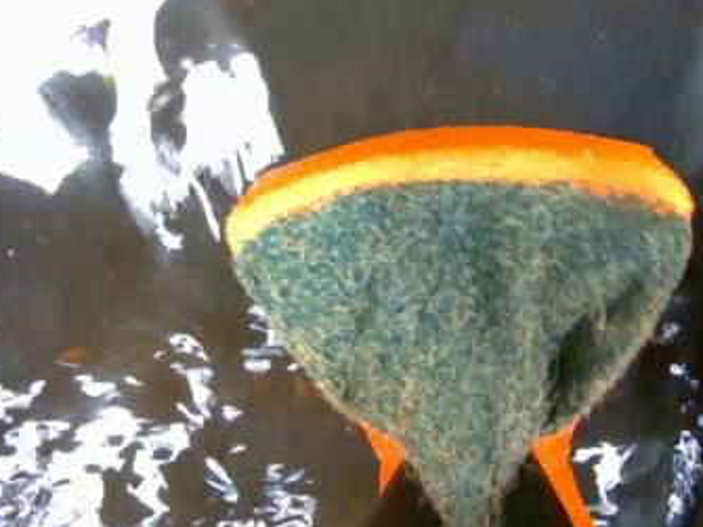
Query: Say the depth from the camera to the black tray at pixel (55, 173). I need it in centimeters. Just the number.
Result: 15.0
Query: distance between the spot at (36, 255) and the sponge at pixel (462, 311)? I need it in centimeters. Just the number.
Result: 10.4
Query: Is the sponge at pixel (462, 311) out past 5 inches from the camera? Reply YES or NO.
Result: NO
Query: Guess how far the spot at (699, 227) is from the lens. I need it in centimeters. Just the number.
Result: 14.6
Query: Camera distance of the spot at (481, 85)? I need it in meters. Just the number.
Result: 0.144
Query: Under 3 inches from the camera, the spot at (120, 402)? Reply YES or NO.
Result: NO
